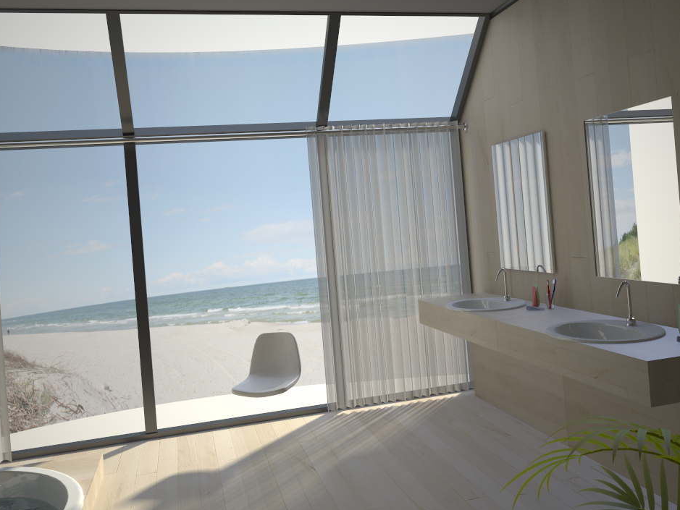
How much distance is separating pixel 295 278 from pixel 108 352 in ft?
14.3

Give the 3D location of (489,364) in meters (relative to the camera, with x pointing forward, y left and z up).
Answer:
(4.61, -1.07, -0.78)

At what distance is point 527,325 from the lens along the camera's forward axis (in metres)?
3.38

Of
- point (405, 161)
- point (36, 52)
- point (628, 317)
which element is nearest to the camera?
point (628, 317)

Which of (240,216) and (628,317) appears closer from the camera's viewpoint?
(628,317)

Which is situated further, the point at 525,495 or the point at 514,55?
the point at 514,55

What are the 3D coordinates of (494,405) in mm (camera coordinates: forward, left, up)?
(4607, -1096, -1068)

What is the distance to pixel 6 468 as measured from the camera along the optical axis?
3.70m

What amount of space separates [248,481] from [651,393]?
7.16 feet

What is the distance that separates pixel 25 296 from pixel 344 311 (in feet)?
35.3

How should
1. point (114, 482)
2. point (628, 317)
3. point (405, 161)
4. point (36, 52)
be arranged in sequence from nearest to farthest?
1. point (628, 317)
2. point (114, 482)
3. point (405, 161)
4. point (36, 52)

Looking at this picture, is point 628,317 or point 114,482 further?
point 114,482

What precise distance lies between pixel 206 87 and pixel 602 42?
40.6 feet

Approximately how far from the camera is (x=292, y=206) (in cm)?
1489

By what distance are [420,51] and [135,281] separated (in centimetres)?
1182

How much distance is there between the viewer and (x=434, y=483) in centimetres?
339

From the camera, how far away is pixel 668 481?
2.97 metres

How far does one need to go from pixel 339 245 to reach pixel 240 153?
10.5m

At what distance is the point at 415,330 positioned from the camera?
15.9ft

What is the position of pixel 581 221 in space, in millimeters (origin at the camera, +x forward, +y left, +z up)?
(3612, -1368, 193)

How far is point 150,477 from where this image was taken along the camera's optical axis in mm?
3817

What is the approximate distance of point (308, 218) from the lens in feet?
48.9

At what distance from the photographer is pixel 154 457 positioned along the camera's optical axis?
4.14 m
